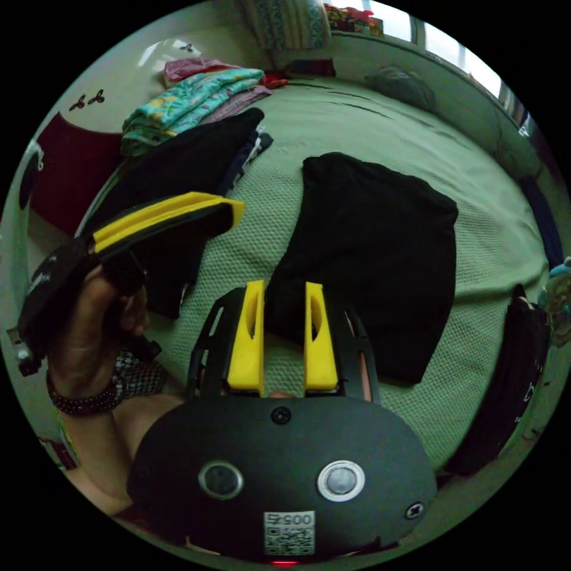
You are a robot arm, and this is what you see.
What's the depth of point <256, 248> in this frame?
Close to 10.2 inches.

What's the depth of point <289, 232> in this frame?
Close to 10.1 inches.

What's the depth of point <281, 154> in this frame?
Close to 12.1 inches.

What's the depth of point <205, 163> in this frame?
Close to 8.9 inches.

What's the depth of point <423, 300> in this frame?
Close to 7.9 inches.

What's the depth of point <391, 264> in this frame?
Close to 8.5 inches.

